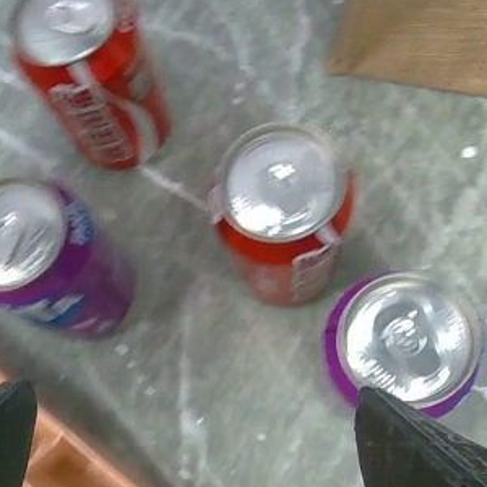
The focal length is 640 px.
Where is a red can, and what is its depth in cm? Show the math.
Pixel: (80, 52)
Edges: (32, 85), (144, 51)
Size in pixels = sqrt((144 - 32)**2 + (85 - 51)**2) = 117 px
Physical size ~ 5.8 cm
Depth = focal length * physical size / size in pixels = 640 * 5.8 / 117 = 31.7 cm
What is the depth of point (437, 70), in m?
0.377
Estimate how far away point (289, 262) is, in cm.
27.9
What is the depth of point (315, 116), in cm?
39.6
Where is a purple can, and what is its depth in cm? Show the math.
Pixel: (33, 252)
Edges: (25, 315), (67, 189)
Size in pixels = sqrt((67 - 25)**2 + (315 - 189)**2) = 133 px
Physical size ~ 6.2 cm
Depth = focal length * physical size / size in pixels = 640 * 6.2 / 133 = 29.8 cm
